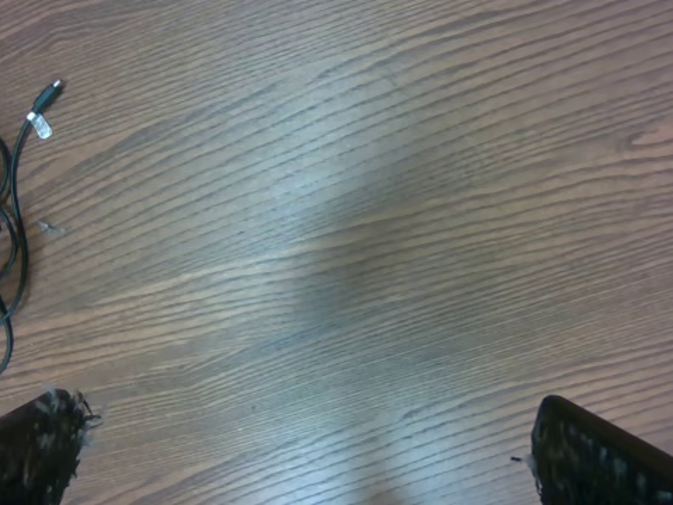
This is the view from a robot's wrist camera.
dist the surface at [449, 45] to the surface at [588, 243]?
0.187 m
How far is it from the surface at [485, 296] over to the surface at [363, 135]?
0.161 m
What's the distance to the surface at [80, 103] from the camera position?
0.345 m
